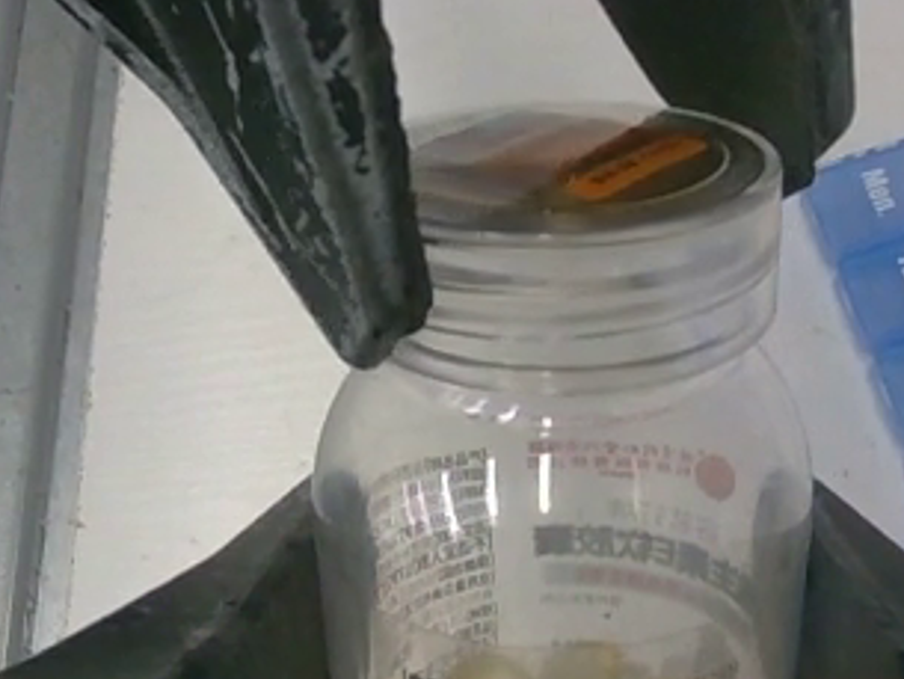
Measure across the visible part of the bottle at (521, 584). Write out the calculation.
Actual size ≈ 4.7 cm
Opposite edges: (321, 584), (801, 584)
Apparent size = 801 - 321 = 480 px
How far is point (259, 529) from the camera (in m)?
0.120
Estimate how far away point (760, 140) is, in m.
0.104
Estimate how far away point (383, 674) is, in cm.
10.9
